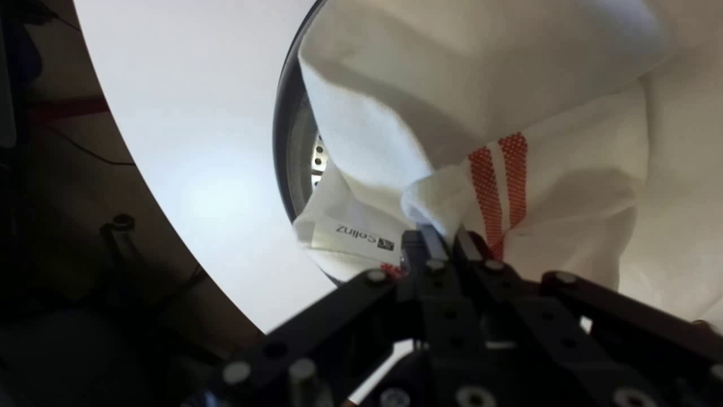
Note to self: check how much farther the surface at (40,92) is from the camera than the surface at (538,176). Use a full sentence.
The offset in depth of the surface at (40,92) relative to the surface at (538,176) is 1266 mm.
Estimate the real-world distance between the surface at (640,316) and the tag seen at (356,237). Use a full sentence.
The distance of the surface at (640,316) from the tag seen at (356,237) is about 125 mm.
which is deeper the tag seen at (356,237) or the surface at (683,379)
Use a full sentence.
Ranking the tag seen at (356,237) and the surface at (683,379) by depth, the farther comes out as the tag seen at (356,237).
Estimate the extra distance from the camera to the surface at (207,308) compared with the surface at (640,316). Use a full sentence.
From the camera, the surface at (207,308) is more distant than the surface at (640,316) by 1538 mm.
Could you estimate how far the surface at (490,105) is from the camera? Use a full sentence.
From where the picture was taken, the surface at (490,105) is about 194 mm away.
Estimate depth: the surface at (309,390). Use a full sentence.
The estimated depth of the surface at (309,390) from the camera is 88 mm.
